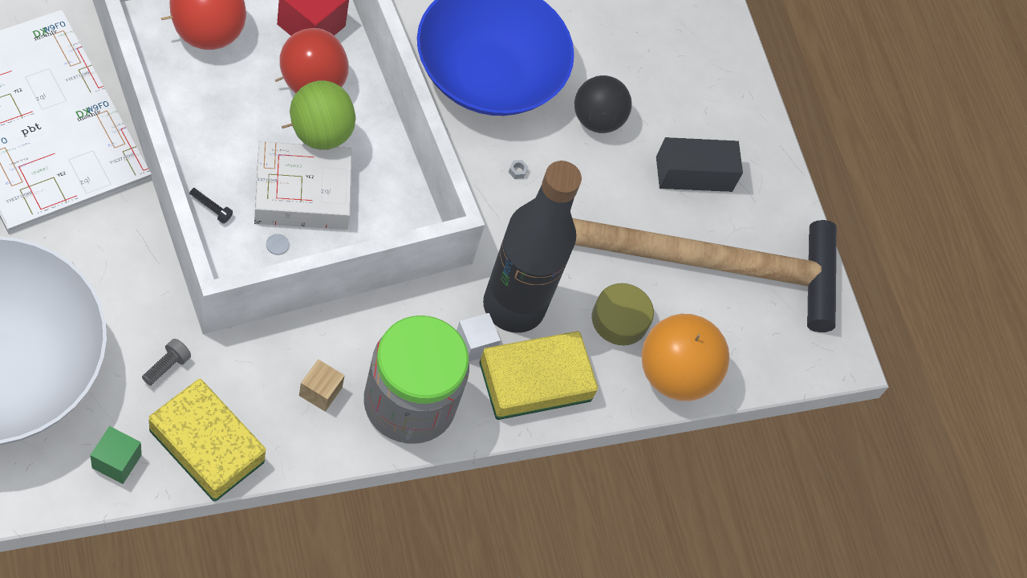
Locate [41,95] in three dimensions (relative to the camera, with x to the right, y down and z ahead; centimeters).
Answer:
(-44.2, -18.1, 156.7)

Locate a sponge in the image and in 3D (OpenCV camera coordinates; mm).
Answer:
[537, 375], at (22, 77, 1501)

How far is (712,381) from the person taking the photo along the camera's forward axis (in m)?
1.50

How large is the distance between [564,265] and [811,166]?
1.45m

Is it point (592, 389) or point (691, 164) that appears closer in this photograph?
point (592, 389)

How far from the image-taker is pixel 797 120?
2862mm

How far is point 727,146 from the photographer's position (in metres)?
1.64

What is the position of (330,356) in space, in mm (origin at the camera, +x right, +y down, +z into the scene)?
(-165, 60, 1506)

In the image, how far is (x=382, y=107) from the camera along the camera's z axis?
1.63 metres

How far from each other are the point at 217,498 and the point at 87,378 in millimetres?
150

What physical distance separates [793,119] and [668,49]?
3.857ft

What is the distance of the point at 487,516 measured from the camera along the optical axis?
2.44 metres

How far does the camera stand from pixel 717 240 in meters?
1.63

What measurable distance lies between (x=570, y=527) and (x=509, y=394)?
3.279 ft

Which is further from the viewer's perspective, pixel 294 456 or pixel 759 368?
pixel 759 368

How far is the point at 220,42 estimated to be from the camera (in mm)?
1592

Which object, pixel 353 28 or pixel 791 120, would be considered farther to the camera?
pixel 791 120

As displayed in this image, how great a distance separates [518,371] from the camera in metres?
1.50
